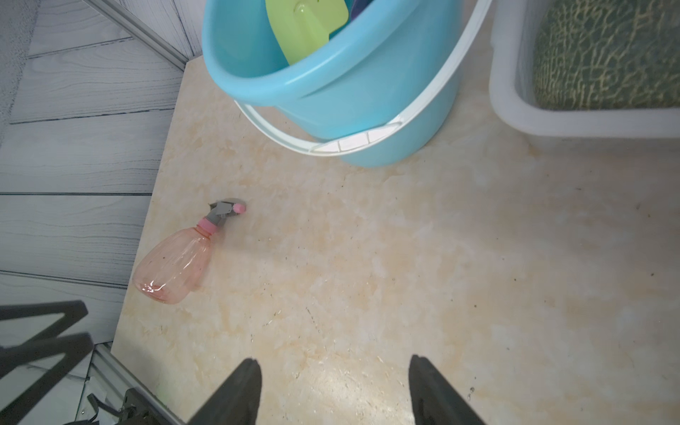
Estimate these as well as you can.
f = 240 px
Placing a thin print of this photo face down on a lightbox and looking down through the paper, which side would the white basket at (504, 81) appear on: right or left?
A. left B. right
A.
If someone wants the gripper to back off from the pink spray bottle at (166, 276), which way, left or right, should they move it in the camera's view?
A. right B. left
A.
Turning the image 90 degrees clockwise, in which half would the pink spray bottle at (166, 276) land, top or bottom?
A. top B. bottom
A.
